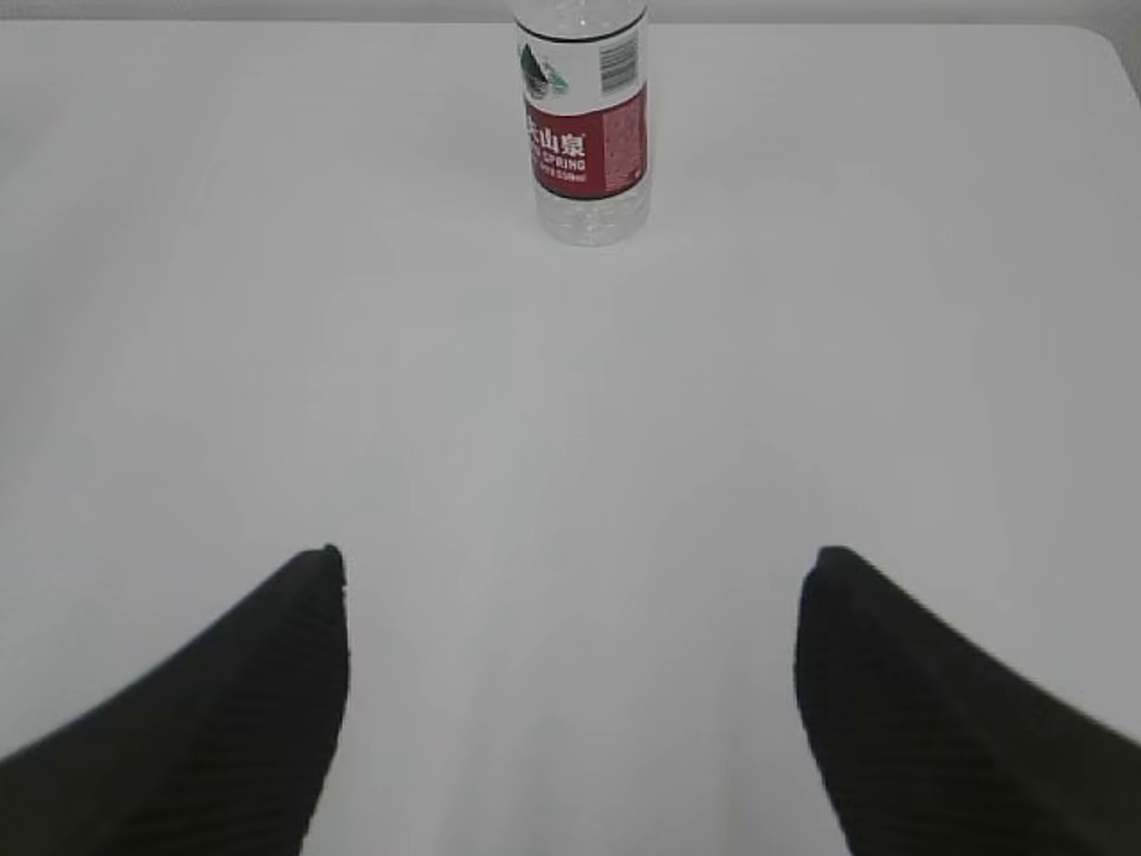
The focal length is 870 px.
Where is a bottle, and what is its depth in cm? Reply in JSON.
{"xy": [580, 45], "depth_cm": 38.9}
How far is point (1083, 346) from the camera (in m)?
0.42
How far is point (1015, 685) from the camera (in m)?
0.08
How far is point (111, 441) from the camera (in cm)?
41.8
